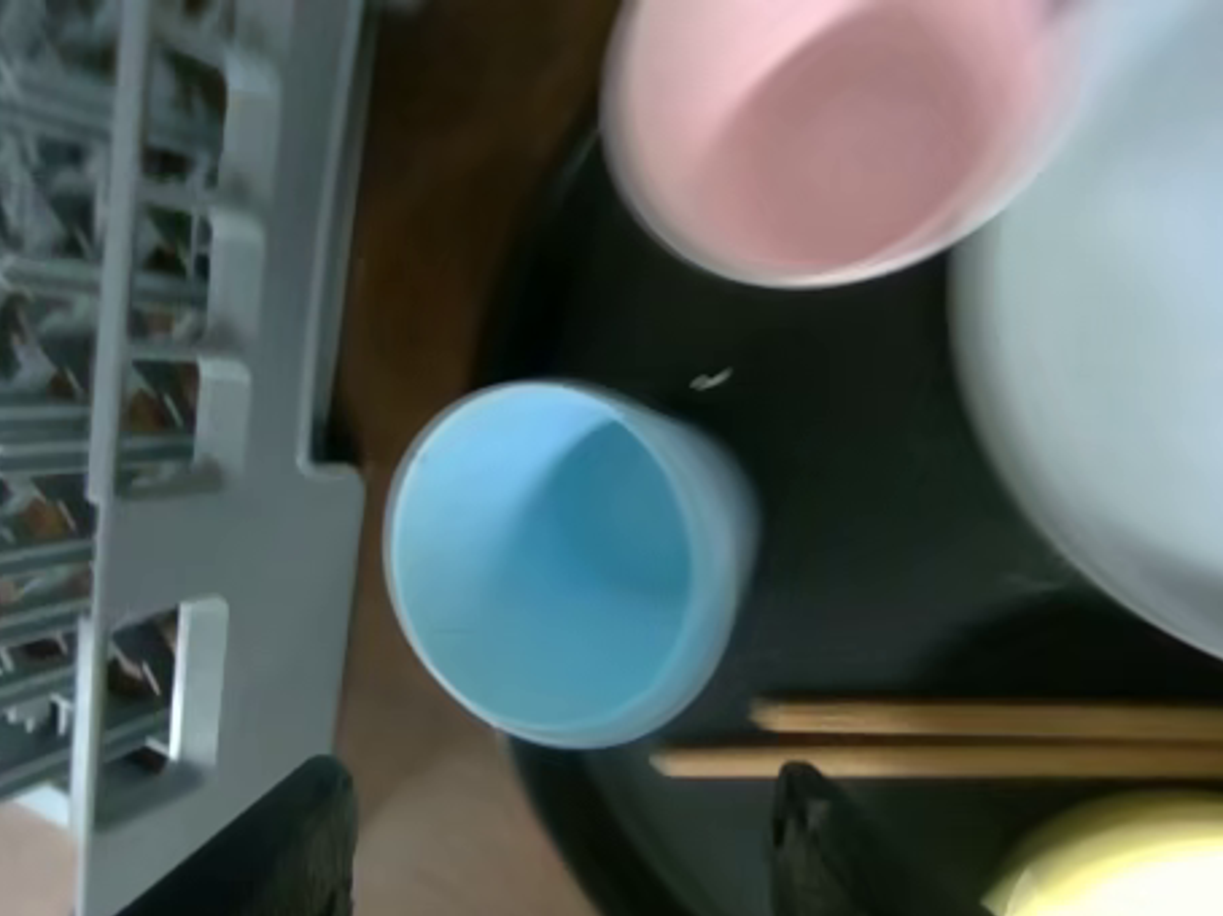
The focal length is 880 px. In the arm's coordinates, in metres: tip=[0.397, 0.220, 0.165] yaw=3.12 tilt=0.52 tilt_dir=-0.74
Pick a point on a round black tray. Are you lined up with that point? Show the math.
Round black tray: pixel (919, 602)
Spot straight below the gripper: (794, 559)
Gap right in the image ~ 0.033 m
Gap up in the image ~ -0.009 m
Image right, in the arm's axes = (cos(yaw), sin(yaw)) = (cos(3.12), sin(3.12)) = (-1.000, 0.022)
Image up, in the arm's axes = (-sin(yaw), cos(yaw)) = (-0.022, -1.000)
Move = gap right * image right + gap up * image up = 0.033 * (-1.000, 0.022) + (-0.009) * (-0.022, -1.000) = (-0.033, 0.010) m
Goal = tip + move = (0.397, 0.220) + (-0.033, 0.010) = (0.364, 0.230) m
Distance to move = sqrt((-0.033)**2 + 0.010**2) = 0.034 m
Lined up (within 0.02 m)? 0.034 >= 0.02, so no
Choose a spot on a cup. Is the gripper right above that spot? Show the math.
Cup: pixel (572, 507)
Spot straight below the gripper: (794, 559)
Gap right in the image ~ -0.057 m
Gap up in the image ~ 0.014 m
Image right, in the arm's axes = (cos(yaw), sin(yaw)) = (cos(3.12), sin(3.12)) = (-1.000, 0.022)
Image up, in the arm's axes = (-sin(yaw), cos(yaw)) = (-0.022, -1.000)
Move = gap right * image right + gap up * image up = -0.057 * (-1.000, 0.022) + 0.014 * (-0.022, -1.000) = (0.057, -0.015) m
Goal = tip + move = (0.397, 0.220) + (0.057, -0.015) = (0.454, 0.205) m
Distance to move = sqrt(0.057**2 + (-0.015)**2) = 0.059 m
Lined up (within 0.02 m)? 0.059 >= 0.02, so no
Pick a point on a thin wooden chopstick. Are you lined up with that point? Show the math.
Thin wooden chopstick: pixel (1043, 723)
Spot straight below the gripper: (794, 559)
Gap right in the image ~ 0.064 m
Gap up in the image ~ -0.037 m
Image right, in the arm's axes = (cos(yaw), sin(yaw)) = (cos(3.12), sin(3.12)) = (-1.000, 0.022)
Image up, in the arm's axes = (-sin(yaw), cos(yaw)) = (-0.022, -1.000)
Move = gap right * image right + gap up * image up = 0.064 * (-1.000, 0.022) + (-0.037) * (-0.022, -1.000) = (-0.063, 0.038) m
Goal = tip + move = (0.397, 0.220) + (-0.063, 0.038) = (0.334, 0.258) m
Distance to move = sqrt((-0.063)**2 + 0.038**2) = 0.074 m
Lined up (within 0.02 m)? 0.074 >= 0.02, so no
